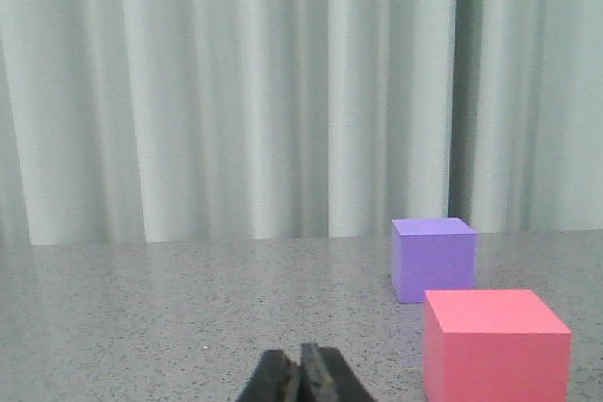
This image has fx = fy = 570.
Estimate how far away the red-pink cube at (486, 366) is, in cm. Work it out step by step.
True size ≈ 7.6 cm
Endpoints: (424, 366), (568, 366)
Apparent size = 568 − 424 = 144 px
Depth = focal length × true size ÷ apparent size = 570 × 7.6 ÷ 144 = 30.1 cm
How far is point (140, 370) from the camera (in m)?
0.38
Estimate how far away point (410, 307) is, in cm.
47.5
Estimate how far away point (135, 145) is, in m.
0.70
